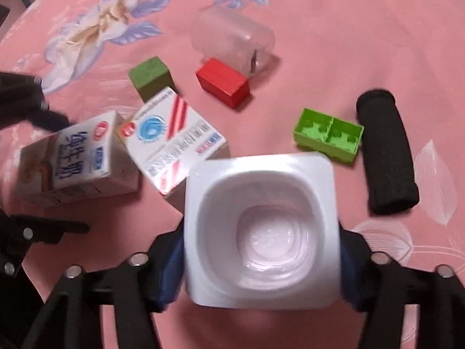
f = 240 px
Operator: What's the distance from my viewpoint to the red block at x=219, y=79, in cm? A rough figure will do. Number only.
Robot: 17
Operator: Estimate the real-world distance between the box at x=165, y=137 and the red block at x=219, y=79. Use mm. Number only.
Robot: 73
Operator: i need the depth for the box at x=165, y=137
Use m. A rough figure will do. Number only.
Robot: 0.12
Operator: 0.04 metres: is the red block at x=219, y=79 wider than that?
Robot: No.
